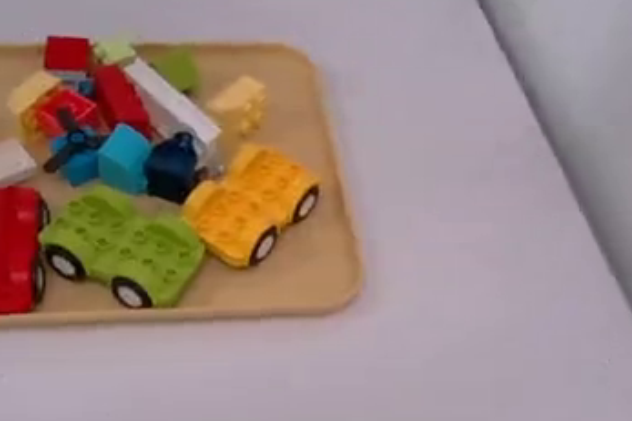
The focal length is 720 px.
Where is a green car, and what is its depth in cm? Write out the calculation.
Pixel: (99, 237)
Edge pixels: (57, 216), (190, 279)
Size in the image = sqrt((190 - 57)**2 + (279 - 216)**2) = 147 px
Actual size ~ 9.4 cm
Distance = focal length * actual size / size in the image = 720 * 9.4 / 147 = 46.0 cm
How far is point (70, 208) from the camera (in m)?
0.455
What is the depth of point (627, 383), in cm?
44.1
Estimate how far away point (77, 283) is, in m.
0.452
